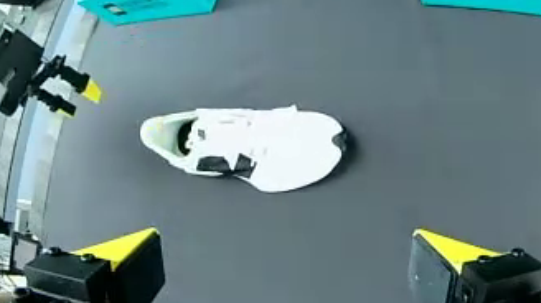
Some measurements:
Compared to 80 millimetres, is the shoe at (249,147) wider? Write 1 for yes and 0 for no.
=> 1
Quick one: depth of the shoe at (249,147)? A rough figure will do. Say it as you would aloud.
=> Four hundred sixty-three millimetres
